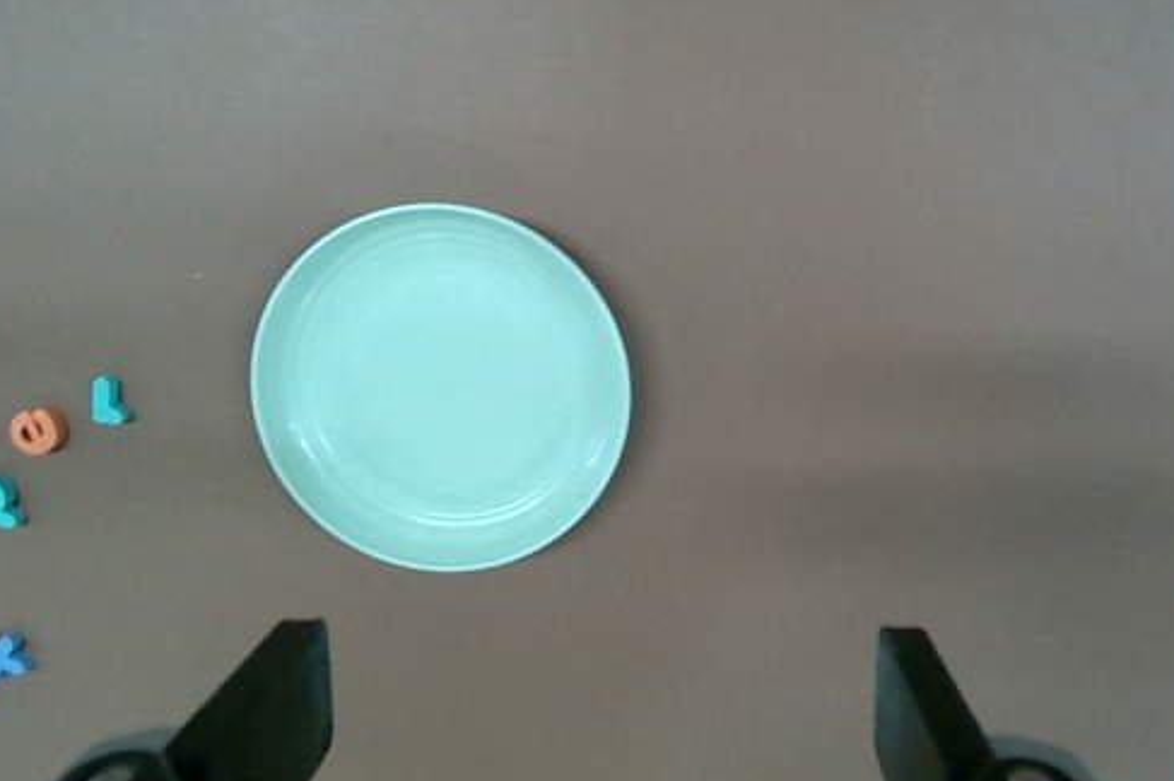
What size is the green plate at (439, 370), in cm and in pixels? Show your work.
Actual size: about 19.8 cm
Opposite edges: (251, 388), (627, 388)
Size in the image = 627 - 251 = 376 px
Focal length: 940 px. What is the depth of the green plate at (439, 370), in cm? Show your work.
Distance = focal length * actual size / size in the image = 940 * 19.8 / 376 = 49.5 cm
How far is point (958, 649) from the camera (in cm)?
53.6
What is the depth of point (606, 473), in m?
0.496
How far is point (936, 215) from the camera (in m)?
0.496
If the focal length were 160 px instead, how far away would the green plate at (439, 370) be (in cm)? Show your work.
Distance = focal length * actual size / size in the image = 160 * 19.8 / 376 = 8.4 cm
